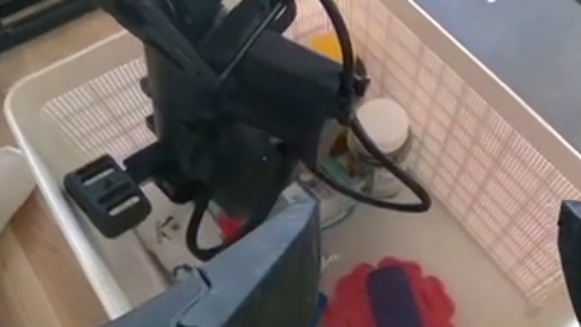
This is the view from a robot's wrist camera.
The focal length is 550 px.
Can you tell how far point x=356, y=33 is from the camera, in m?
Looks like 0.535 m.
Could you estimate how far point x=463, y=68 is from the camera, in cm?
It's about 42.4 cm away.
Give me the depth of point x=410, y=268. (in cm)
About 52.3 cm.
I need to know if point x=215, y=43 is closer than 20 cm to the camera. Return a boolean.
false
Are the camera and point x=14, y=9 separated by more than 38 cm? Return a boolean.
true
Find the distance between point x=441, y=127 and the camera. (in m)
I'd estimate 0.497 m.
